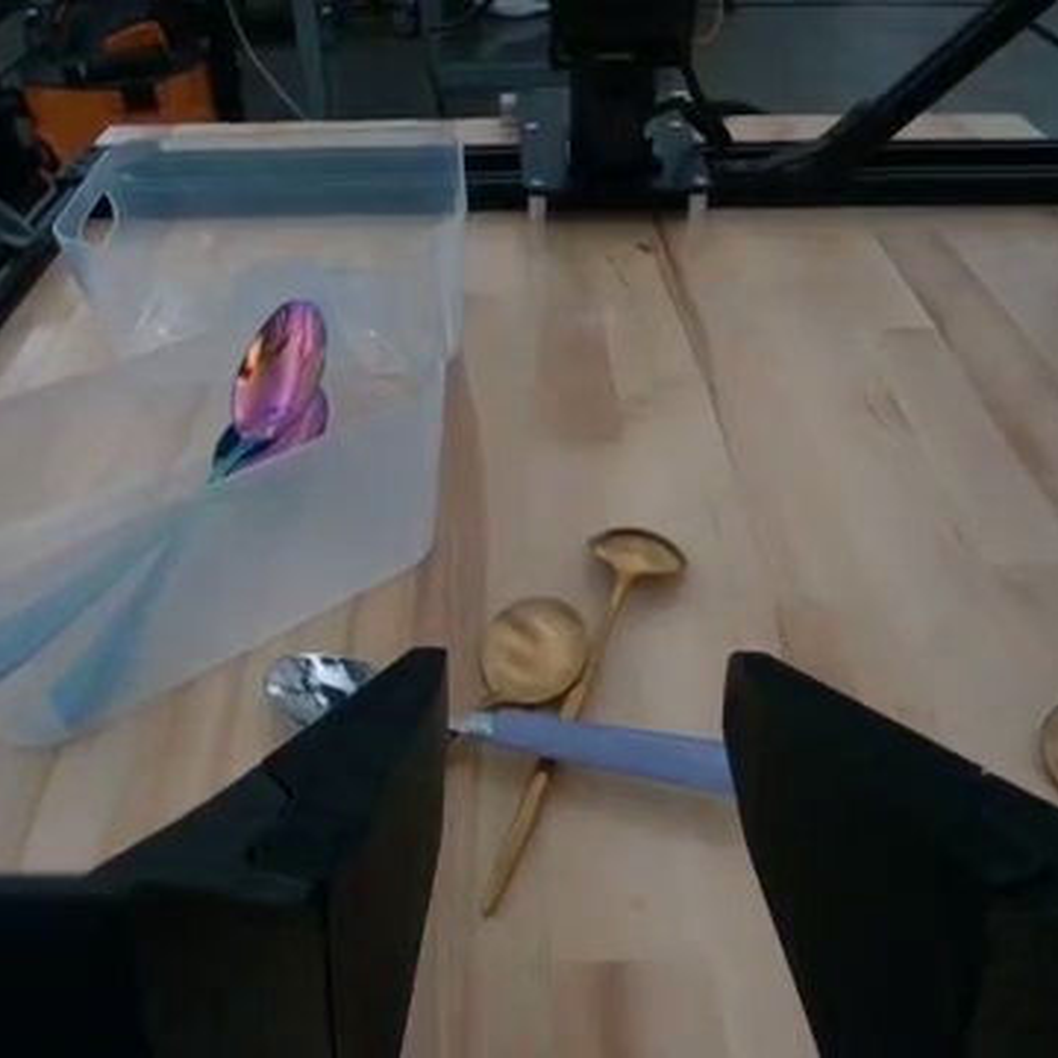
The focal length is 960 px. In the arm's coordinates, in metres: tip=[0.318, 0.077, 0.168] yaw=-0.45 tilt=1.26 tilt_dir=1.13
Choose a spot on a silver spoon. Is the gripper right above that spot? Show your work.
Silver spoon: pixel (312, 680)
Where the gripper would land: below the image
Gap right in the image ~ -0.085 m
Gap up in the image ~ 0.149 m
Image right, in the arm's axes = (cos(yaw), sin(yaw)) = (cos(-0.45), sin(-0.45)) = (0.900, -0.435)
Image up, in the arm's axes = (-sin(yaw), cos(yaw)) = (0.435, 0.900)
Move = gap right * image right + gap up * image up = -0.085 * (0.900, -0.435) + 0.149 * (0.435, 0.900) = (-0.012, 0.171) m
Goal = tip + move = (0.318, 0.077) + (-0.012, 0.171) = (0.306, 0.248) m
Distance to move = sqrt((-0.012)**2 + 0.171**2) = 0.171 m
Lined up (within 0.02 m)? 0.171 >= 0.02, so no
